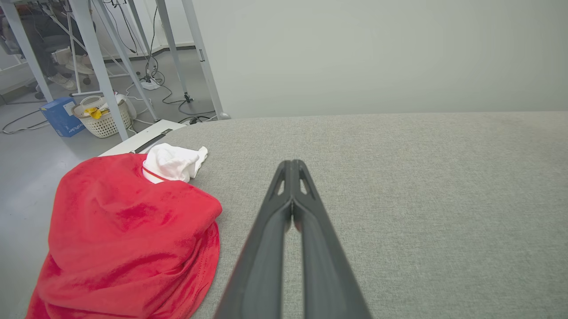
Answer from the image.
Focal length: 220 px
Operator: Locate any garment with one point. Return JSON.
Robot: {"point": [124, 239]}
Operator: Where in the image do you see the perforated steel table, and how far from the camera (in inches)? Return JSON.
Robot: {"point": null, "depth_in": null}
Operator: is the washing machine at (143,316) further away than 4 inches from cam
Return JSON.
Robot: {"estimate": null}
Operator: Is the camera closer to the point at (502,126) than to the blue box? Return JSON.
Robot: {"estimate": true}
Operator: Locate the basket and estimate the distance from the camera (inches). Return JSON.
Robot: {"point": [102, 118], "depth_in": 39}
